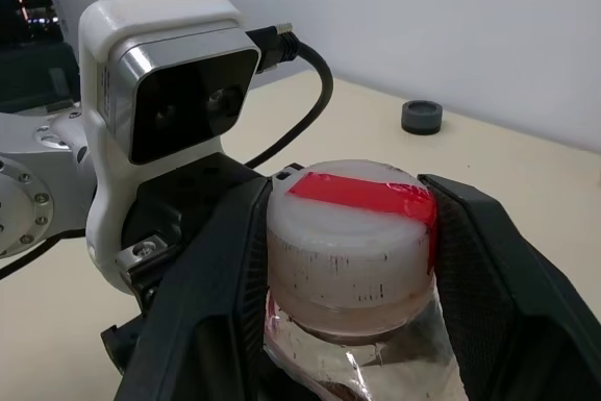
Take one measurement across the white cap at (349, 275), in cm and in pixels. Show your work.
Physical size ≈ 4.1 cm
Opposite edges: (343, 160), (353, 340)
Apparent size = sqrt((353 - 343)^2 + (340 - 160)^2) = 180 px
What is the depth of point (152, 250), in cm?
13.5
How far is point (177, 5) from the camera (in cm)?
11.7
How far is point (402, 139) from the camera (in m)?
0.614
